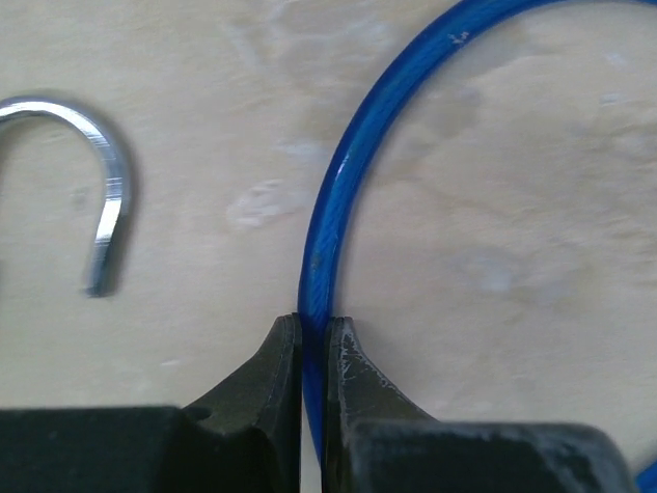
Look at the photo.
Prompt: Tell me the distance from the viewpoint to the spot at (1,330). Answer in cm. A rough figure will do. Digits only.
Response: 16

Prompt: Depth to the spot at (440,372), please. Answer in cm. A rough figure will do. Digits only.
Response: 15

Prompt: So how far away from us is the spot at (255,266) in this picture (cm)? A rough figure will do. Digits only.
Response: 15

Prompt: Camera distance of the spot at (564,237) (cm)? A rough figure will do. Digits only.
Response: 15

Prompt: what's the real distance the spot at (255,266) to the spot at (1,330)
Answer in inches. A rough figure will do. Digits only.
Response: 4

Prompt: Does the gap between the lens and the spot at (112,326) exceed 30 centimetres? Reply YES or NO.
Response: NO

